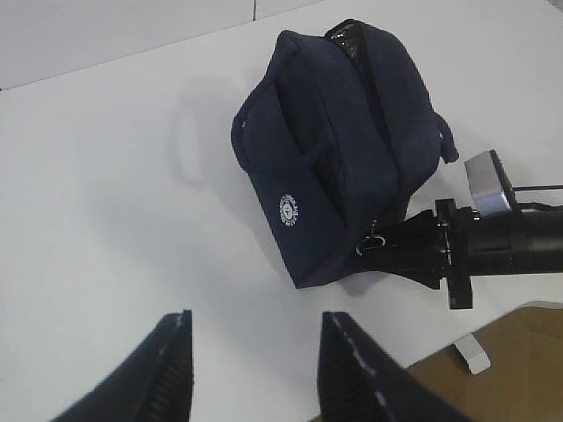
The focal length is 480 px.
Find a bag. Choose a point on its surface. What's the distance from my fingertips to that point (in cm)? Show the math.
Where the fingertips would meet: pixel (256, 347), depth ≈ 12.0 cm
Bag: pixel (337, 167), depth ≈ 43.6 cm
Forward = object depth - fingertip depth = 43.6 - 12.0 = 31.6 cm
Right of the fingertips ≈ 7.8 cm
Down from the fingertips ≈ -7.9 cm
Distance = √(forward² + right² + down²) = √(31.6² + 7.8² + (-7.9)²) = 33.5 cm
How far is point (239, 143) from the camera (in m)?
0.528
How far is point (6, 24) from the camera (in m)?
0.645
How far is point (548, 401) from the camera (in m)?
0.502
